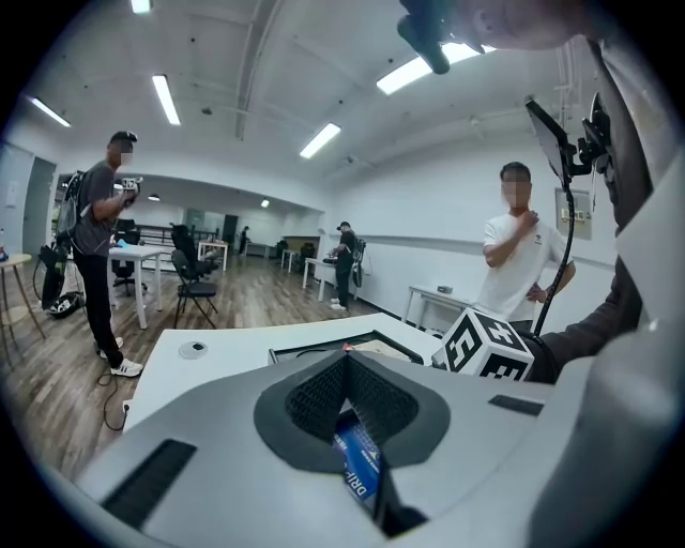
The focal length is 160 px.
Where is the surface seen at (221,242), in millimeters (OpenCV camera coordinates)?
(-3564, -847, 3944)

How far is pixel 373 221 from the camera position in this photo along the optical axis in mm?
3253

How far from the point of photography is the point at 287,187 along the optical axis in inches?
149.34

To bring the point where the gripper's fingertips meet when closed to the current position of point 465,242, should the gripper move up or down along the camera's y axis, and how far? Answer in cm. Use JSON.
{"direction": "up", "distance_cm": 46.3}

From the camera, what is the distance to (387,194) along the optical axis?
2944mm

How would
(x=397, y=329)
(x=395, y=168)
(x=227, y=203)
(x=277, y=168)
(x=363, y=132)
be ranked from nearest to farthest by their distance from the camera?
(x=397, y=329) < (x=363, y=132) < (x=395, y=168) < (x=277, y=168) < (x=227, y=203)

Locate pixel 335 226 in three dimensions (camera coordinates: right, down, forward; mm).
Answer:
(-272, -1244, 4316)

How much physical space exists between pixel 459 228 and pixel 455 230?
68 millimetres

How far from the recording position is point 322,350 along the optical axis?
0.27 meters

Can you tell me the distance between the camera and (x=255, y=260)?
18.576 feet

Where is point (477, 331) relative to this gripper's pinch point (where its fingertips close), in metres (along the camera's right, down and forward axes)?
(0.113, 0.001, 0.009)

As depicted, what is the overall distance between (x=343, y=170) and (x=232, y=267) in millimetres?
4226

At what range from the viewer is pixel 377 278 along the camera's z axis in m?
3.21

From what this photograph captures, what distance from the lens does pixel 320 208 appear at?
4.43 m

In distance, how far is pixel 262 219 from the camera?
5390mm

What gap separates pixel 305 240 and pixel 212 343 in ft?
18.61

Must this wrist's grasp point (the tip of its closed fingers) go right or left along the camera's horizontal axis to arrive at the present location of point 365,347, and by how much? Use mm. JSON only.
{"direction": "right", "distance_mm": 31}

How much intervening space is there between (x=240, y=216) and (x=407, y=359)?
6.39 m

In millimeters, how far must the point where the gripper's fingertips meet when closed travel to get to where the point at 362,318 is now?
549

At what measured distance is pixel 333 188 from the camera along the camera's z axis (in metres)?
4.48

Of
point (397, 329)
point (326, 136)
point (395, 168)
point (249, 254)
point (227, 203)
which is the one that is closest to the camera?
point (397, 329)

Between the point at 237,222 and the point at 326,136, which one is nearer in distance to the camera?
the point at 326,136

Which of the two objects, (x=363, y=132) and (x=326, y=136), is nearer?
(x=326, y=136)

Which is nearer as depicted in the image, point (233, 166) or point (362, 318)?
point (362, 318)

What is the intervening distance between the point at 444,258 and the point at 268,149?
4585 millimetres

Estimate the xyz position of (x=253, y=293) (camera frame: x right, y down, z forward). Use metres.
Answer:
(-1.676, 0.398, 2.699)

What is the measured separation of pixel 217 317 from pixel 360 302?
2.63 metres
